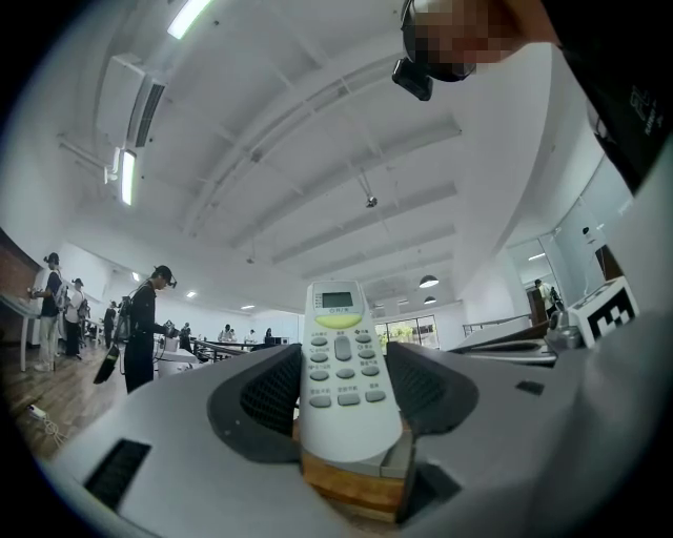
Query: Tell me the distance from the viewpoint to the spot at x=217, y=240. Answer in cm.
Result: About 363 centimeters
Query: Going by depth from the camera, is the spot at x=446, y=182 the nearer one relative to the spot at x=413, y=248?
Result: Yes
Query: Estimate the distance between the camera and the spot at x=349, y=270. Answer in cm.
Result: About 573 centimeters
Query: Check which of the spot at x=442, y=254 and the spot at x=250, y=170 is farther from the camera.
Result: The spot at x=442, y=254
Query: Straight-line distance, the spot at x=217, y=240 to the spot at x=446, y=182? Answer in cm.
Result: About 571 centimeters
Query: So how far is the spot at x=417, y=257 from the spot at x=413, y=248? Answer in cm.
Result: About 70 centimeters
